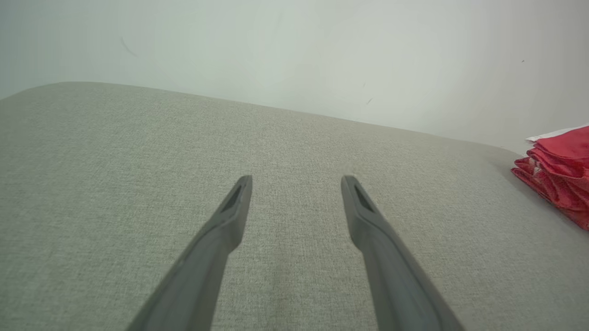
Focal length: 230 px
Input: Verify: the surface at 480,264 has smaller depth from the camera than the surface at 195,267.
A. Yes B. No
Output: B
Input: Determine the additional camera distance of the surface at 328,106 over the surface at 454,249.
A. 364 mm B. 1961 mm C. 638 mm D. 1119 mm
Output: A
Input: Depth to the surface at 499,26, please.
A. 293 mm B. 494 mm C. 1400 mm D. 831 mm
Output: B
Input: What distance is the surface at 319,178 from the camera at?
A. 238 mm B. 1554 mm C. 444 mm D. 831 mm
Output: A
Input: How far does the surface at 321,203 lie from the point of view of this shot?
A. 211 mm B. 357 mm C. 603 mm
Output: A
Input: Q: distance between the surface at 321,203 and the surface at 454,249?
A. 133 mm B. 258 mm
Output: A
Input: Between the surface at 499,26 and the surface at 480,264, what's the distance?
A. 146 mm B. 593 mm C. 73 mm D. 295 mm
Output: B
